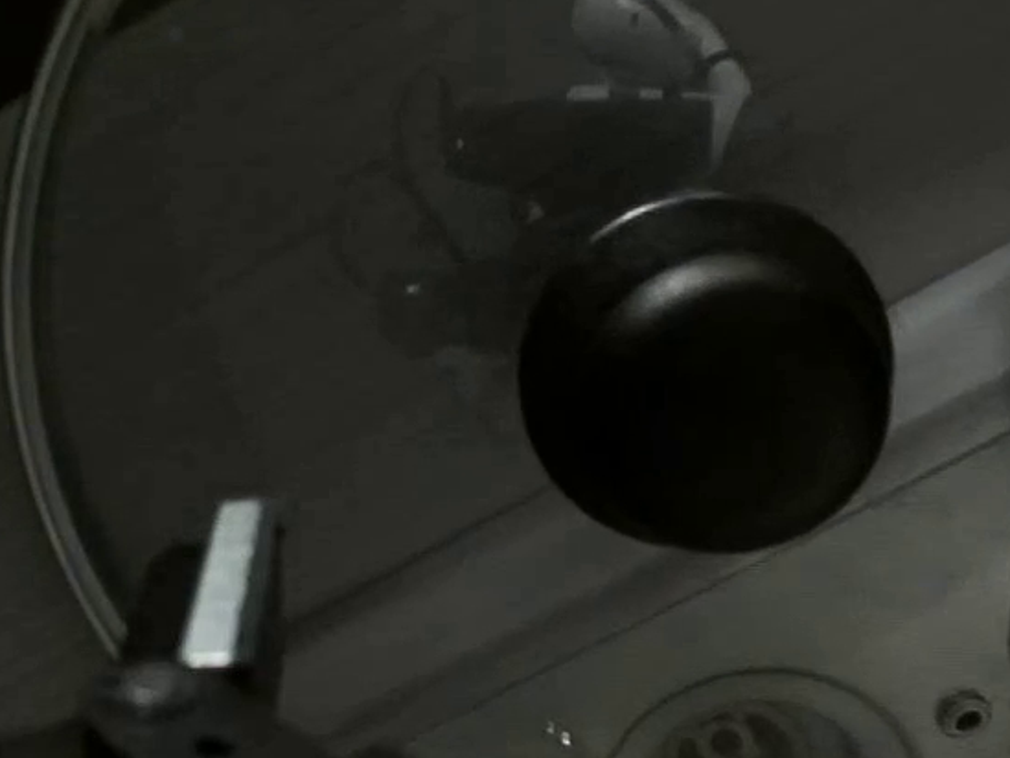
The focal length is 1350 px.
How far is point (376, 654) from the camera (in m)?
0.29
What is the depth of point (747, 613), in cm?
28.2
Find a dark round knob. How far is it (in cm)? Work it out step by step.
Position in the image: (703, 352)
Opposite edges: (522, 348), (889, 394)
Span in pixels = sqrt((889 - 522)**2 + (394 - 348)**2) = 370 px
Actual span ~ 5.2 cm
Distance = focal length * actual span / span in pixels = 1350 * 5.2 / 370 = 19.0 cm
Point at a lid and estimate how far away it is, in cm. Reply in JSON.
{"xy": [637, 232], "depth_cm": 20.0}
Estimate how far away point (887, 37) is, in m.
0.25
